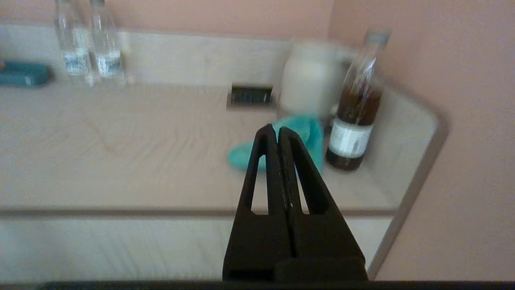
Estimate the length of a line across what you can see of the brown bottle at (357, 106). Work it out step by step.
Physical size: about 22.2 cm
Endpoints: (342, 169), (377, 31)
Size in the image = sqrt((377 - 342)^2 + (169 - 31)^2) = 142 px
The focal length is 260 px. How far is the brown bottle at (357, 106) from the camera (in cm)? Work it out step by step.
Depth = focal length * physical size / size in the image = 260 * 22.2 / 142 = 40.6 cm
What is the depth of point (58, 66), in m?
0.74
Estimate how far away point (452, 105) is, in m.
0.32
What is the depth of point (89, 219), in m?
0.36
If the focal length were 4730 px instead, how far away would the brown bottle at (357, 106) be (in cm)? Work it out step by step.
Depth = focal length * physical size / size in the image = 4730 * 22.2 / 142 = 739.5 cm
